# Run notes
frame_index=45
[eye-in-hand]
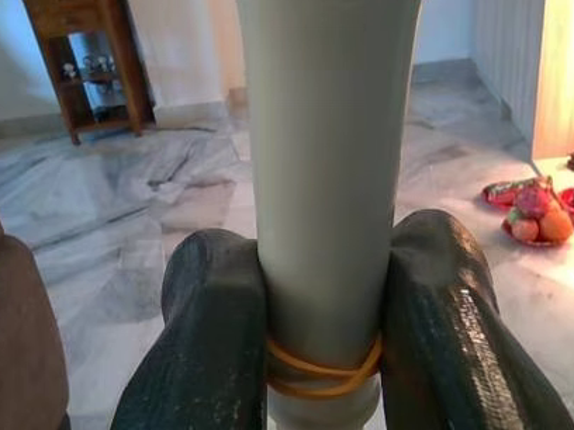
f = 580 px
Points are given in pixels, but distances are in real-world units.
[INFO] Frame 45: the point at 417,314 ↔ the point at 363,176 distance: 0.8 in
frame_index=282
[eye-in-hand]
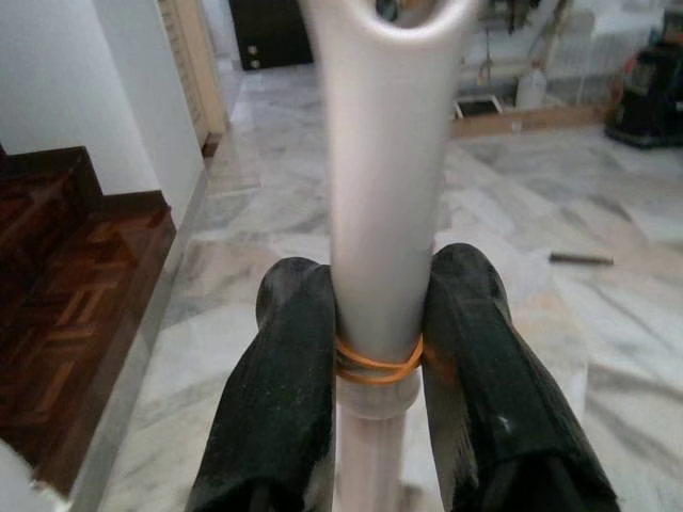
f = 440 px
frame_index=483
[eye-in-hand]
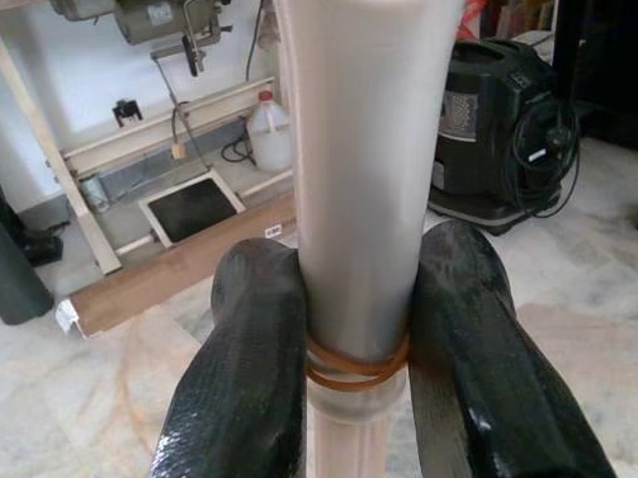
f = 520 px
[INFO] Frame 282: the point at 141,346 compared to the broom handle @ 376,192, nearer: the broom handle @ 376,192
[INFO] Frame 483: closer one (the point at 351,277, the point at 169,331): the point at 351,277
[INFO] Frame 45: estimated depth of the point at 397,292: 3.3 in
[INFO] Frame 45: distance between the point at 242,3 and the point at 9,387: 39.1 in
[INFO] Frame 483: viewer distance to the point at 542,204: 48.6 in
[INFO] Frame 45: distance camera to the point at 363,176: 3.0 in
